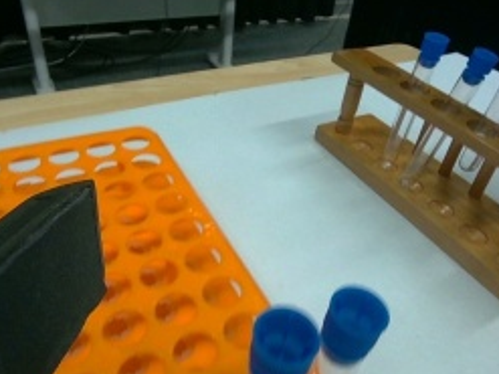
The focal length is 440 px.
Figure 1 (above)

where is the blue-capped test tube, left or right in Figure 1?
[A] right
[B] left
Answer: A
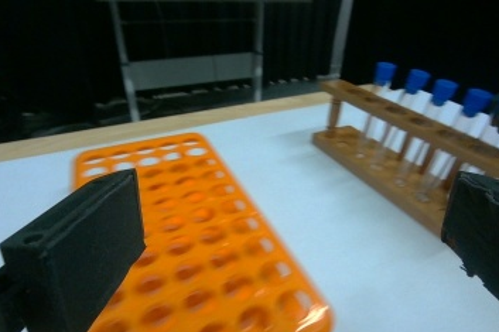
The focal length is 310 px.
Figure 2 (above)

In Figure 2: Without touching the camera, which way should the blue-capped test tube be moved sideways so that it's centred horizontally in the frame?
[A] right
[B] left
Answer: B
